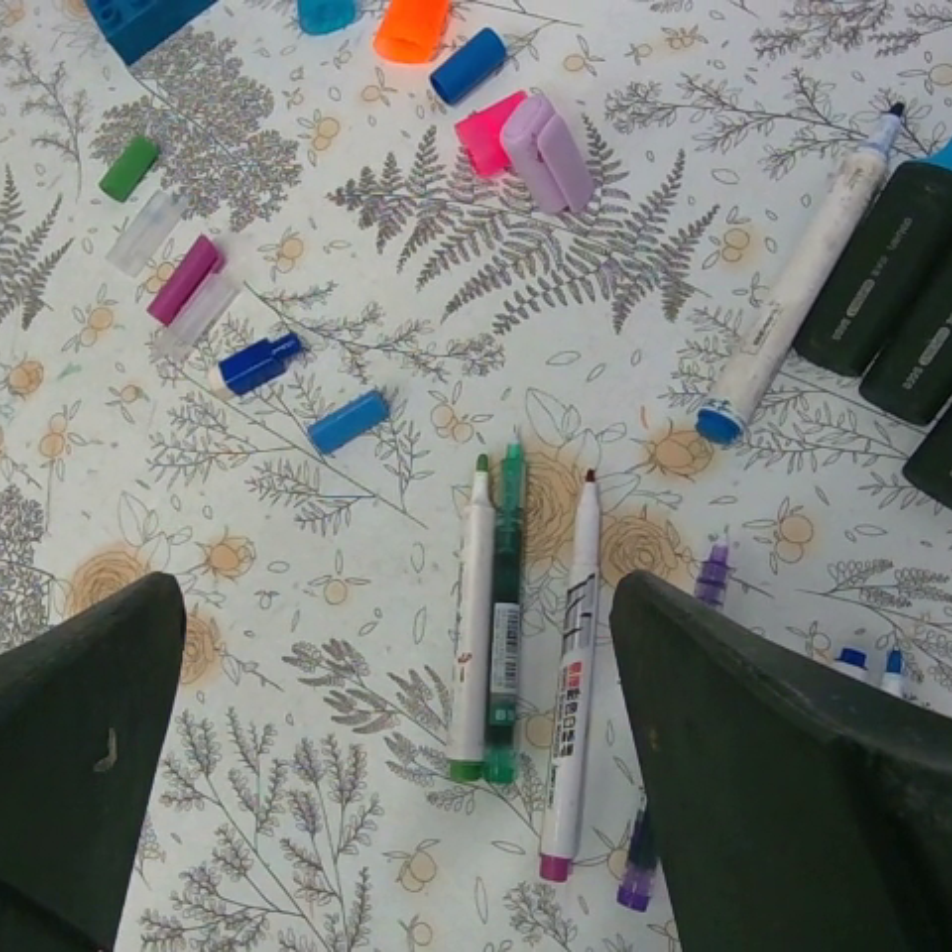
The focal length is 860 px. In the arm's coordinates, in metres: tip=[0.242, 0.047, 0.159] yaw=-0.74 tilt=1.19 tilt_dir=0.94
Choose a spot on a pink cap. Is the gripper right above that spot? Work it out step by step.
Pink cap: at (552, 867)
Going straight down, the gripper lands at: (529, 670)
Error right in the picture: about 0.006 m
Error up in the picture: about -0.061 m
Picture right, in the arm's axes = (cos(yaw), sin(yaw)) = (cos(-0.74), sin(-0.74)) = (0.738, -0.674)
Picture up, in the arm's axes = (-sin(yaw), cos(yaw)) = (0.674, 0.738)
Move = error right * picture right + error up * picture up = 0.006 * (0.738, -0.674) + (-0.061) * (0.674, 0.738) = (-0.037, -0.049) m
New position = tip + move = (0.242, 0.047) + (-0.037, -0.049) = (0.205, -0.002) m
Length of the move = sqrt((-0.037)^2 + (-0.049)^2) = 0.061 m
Lined up (within 0.02 m)? 0.061 >= 0.02, so no
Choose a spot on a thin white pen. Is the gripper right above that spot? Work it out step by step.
Thin white pen: at (564, 812)
Going straight down, the gripper lands at: (529, 670)
Error right in the picture: about 0.010 m
Error up in the picture: about -0.045 m
Picture right, in the arm's axes = (cos(yaw), sin(yaw)) = (cos(-0.74), sin(-0.74)) = (0.738, -0.674)
Picture up, in the arm's axes = (-sin(yaw), cos(yaw)) = (0.674, 0.738)
Move = error right * picture right + error up * picture up = 0.010 * (0.738, -0.674) + (-0.045) * (0.674, 0.738) = (-0.023, -0.040) m
New position = tip + move = (0.242, 0.047) + (-0.023, -0.040) = (0.219, 0.007) m
Length of the move = sqrt((-0.023)^2 + (-0.040)^2) = 0.046 m
Lined up (within 0.02 m)? 0.046 >= 0.02, so no
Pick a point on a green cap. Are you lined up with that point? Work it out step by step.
Green cap: at (121, 179)
Going straight down, the gripper lands at: (529, 670)
Error right in the picture: about -0.175 m
Error up in the picture: about 0.226 m
Picture right, in the arm's axes = (cos(yaw), sin(yaw)) = (cos(-0.74), sin(-0.74)) = (0.738, -0.674)
Picture up, in the arm's axes = (-sin(yaw), cos(yaw)) = (0.674, 0.738)
Move = error right * picture right + error up * picture up = -0.175 * (0.738, -0.674) + 0.226 * (0.674, 0.738) = (0.023, 0.285) m
New position = tip + move = (0.242, 0.047) + (0.023, 0.285) = (0.265, 0.332) m
Length of the move = sqrt(0.023^2 + 0.285^2) = 0.286 m
Lined up (within 0.02 m)? 0.286 >= 0.02, so no
